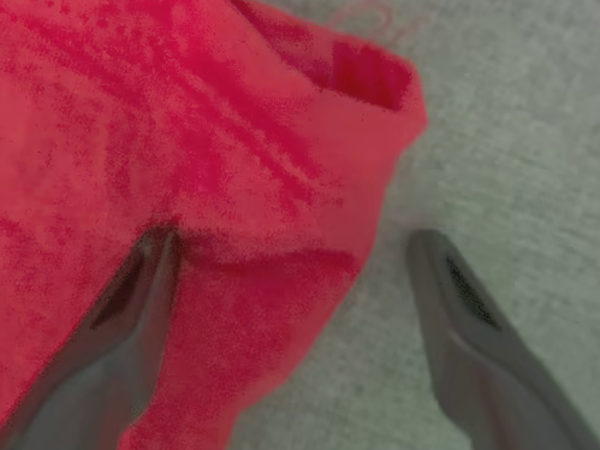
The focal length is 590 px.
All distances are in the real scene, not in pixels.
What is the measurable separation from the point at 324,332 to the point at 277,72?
0.127ft

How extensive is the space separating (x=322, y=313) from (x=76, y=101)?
0.150ft

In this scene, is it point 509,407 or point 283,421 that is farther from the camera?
point 283,421

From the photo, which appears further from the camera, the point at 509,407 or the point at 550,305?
the point at 550,305

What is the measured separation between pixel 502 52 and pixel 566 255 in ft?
0.11

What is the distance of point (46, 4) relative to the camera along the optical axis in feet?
0.24

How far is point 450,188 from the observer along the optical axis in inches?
3.45

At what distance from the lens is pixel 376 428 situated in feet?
0.31

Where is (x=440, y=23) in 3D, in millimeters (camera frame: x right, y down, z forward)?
(20, -28, 82)

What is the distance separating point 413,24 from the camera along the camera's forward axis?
0.08 meters

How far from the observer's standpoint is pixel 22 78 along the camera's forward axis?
0.251 feet

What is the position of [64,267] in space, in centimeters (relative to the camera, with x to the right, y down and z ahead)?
(-3.4, 0.6, 8.3)

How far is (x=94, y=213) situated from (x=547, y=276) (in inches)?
2.73

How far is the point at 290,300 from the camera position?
85 mm

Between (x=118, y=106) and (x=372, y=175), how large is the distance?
1.43 inches

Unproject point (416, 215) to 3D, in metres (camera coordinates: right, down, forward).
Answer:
(0.017, -0.001, 0.088)

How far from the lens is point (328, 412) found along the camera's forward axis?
0.09 metres

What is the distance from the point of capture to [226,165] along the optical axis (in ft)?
0.27

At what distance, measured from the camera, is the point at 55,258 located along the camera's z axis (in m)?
0.08

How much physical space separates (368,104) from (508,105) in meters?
0.02
